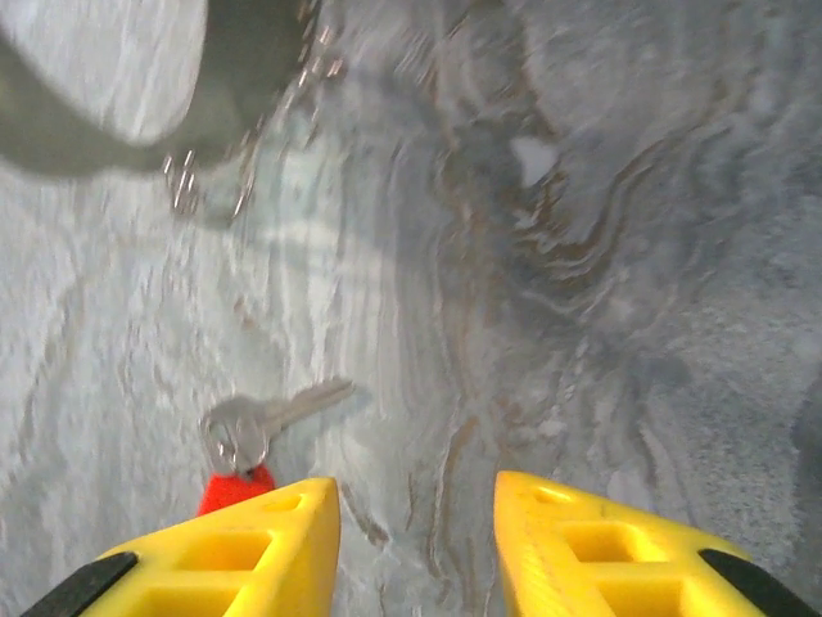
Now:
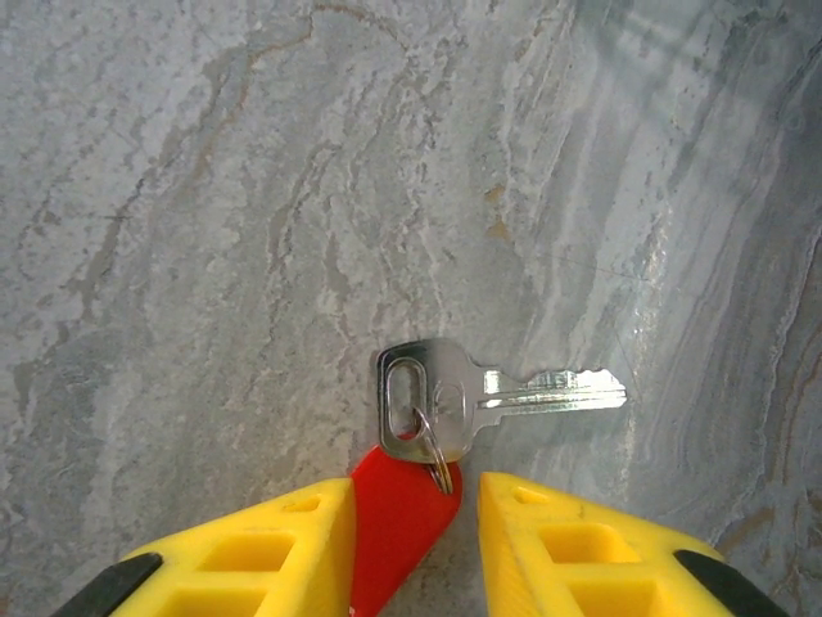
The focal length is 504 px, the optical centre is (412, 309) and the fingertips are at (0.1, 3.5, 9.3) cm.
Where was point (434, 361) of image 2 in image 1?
[234, 411]
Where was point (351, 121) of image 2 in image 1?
[146, 299]
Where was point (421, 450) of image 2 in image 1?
[240, 464]
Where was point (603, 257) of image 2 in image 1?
[314, 313]
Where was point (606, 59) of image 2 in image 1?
[278, 209]
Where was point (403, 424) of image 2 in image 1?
[226, 453]
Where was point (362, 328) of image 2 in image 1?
[188, 407]
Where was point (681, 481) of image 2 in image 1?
[412, 421]
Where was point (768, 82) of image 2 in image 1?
[373, 185]
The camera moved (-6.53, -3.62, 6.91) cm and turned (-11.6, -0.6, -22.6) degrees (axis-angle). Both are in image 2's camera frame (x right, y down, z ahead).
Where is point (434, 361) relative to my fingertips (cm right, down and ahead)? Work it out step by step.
Match in image 1: (234, 411)
Lens distortion: small
Corrected for the turn = (234, 411) rotated by (11.6, 0.6, 22.6) degrees = (235, 236)
Disparity in x = 235 - 434 = -199 px
Pixels from centre = 235 - 412 = -177 px
Depth = (focal length * move right - pixels from centre * move ahead) / disparity = (504 * (-6.53) - (-177) * 6.91) / (-199) = (-3291.12 - (-1223.07)) / (-199) = -2068.05 / (-199) = 10.4 cm
Right of the camera = (x - centre x) * depth / focal length = (434 - 412) * 10.4 / 504 = 0.5 cm
Down from the camera = (y - centre y) * depth / focal length = (361 - 309) * 10.4 / 504 = 1.1 cm
Offset = (right, down, depth) - fingertips = (0.5, 1.1, 10.4) - (0.1, 3.5, 9.3) = (0.4, -2.4, 1.1) cm
If I closed now, would that point be between the fingertips? no
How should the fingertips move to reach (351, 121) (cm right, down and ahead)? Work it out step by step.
Match in image 1: (146, 299)
Lens distortion: small
Corrected for the turn = (146, 299) rotated by (11.6, 0.6, 22.6) degrees = (186, 92)
Disparity in x = 186 - 351 = -165 px
Pixels from centre = 186 - 412 = -226 px
Depth = (focal length * move right - pixels from centre * move ahead) / disparity = (504 * (-6.53) - (-226) * 6.91) / (-165) = (-3291.12 - (-1561.66)) / (-165) = -1729.46 / (-165) = 10.5 cm
Right of the camera = (x - centre x) * depth / focal length = (351 - 412) * 10.5 / 504 = -1.3 cm
Down from the camera = (y - centre y) * depth / focal length = (121 - 309) * 10.5 / 504 = -3.9 cm
Offset = (right, down, depth) - fingertips = (-1.3, -3.9, 10.5) - (0.1, 3.5, 9.3) = (-1.4, -7.4, 1.2) cm
If I closed now, would that point be between the fingertips? no
